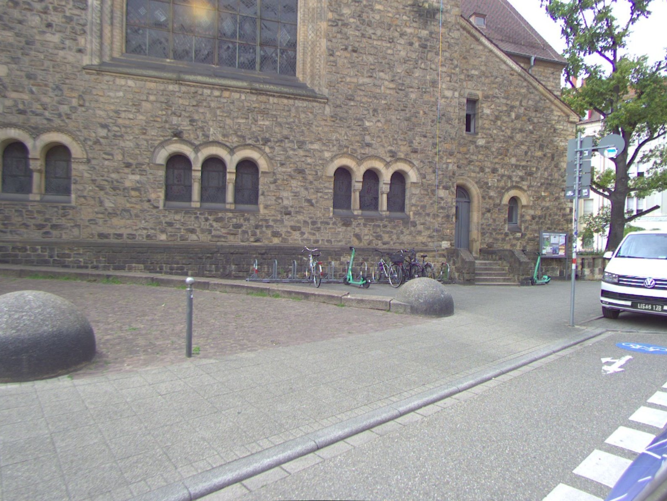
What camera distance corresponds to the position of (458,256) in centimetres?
1438

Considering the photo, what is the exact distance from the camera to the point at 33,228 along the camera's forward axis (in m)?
11.2

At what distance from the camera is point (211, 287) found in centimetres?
964

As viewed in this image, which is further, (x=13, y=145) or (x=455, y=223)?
(x=455, y=223)

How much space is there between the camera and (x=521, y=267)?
1466 cm

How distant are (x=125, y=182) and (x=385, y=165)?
27.1ft

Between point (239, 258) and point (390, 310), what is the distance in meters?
5.83

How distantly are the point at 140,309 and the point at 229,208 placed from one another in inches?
243

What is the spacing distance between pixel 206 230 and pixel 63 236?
3.84m

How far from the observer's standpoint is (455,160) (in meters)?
15.1

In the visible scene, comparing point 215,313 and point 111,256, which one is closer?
point 215,313

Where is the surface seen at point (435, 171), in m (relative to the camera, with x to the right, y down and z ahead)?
(3.63, -2.72, 14.84)

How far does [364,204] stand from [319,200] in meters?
1.82

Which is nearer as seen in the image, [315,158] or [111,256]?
[111,256]

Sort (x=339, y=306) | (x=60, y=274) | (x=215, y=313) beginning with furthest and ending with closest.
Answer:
(x=60, y=274) → (x=339, y=306) → (x=215, y=313)

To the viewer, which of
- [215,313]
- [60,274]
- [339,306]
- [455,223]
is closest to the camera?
[215,313]

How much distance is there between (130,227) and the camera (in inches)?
470

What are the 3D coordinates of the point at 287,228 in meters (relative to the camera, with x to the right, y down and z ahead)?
(-1.48, -0.68, 13.31)

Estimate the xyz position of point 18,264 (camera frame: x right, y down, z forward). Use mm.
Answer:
(-7790, 335, 10038)

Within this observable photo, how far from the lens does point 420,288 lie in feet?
28.5

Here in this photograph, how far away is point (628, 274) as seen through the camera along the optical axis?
27.8 feet

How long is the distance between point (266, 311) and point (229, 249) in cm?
545

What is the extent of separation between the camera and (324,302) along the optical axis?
29.7 feet
